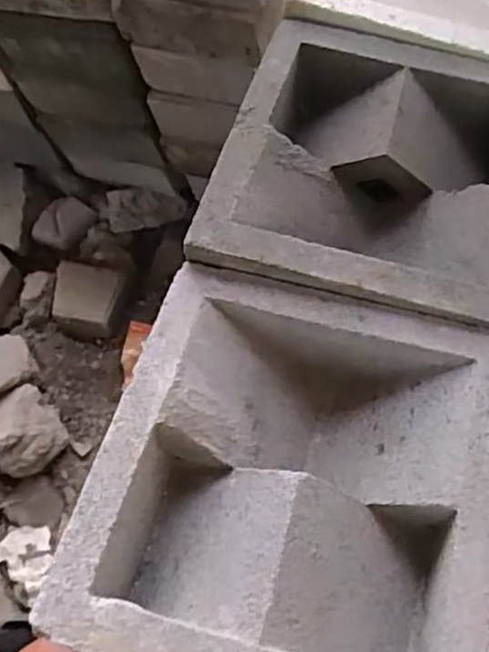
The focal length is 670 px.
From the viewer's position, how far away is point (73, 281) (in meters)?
1.128

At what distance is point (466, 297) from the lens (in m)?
0.366

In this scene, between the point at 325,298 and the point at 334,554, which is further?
the point at 325,298

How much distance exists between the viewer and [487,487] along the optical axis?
1.086 feet

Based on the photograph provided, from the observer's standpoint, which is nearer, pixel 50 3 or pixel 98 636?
pixel 98 636

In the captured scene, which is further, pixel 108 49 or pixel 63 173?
pixel 63 173

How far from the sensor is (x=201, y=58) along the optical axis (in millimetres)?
819

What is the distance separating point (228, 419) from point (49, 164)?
94.0 cm

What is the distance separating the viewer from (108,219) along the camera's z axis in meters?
1.205

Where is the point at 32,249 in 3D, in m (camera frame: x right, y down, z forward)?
(-0.374, -0.139, 1.221)

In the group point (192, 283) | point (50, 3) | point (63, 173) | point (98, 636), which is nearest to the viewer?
point (98, 636)

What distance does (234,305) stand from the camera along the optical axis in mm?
389

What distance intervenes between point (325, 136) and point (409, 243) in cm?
10.5

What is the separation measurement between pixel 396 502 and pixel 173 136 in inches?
29.79

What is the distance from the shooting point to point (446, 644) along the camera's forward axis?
0.306 m

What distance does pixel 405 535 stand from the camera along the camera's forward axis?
0.379m

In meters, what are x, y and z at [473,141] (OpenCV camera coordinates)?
(0.165, -0.132, 0.455)

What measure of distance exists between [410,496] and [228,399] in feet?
0.365

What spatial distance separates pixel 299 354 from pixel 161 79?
61.1 centimetres

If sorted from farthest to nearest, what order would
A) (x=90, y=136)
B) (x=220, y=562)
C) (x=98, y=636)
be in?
(x=90, y=136) → (x=220, y=562) → (x=98, y=636)

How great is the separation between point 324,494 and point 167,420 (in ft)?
0.292

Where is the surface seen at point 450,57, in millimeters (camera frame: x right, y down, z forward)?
(145, -190, 441)

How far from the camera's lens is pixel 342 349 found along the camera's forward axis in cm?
39.1
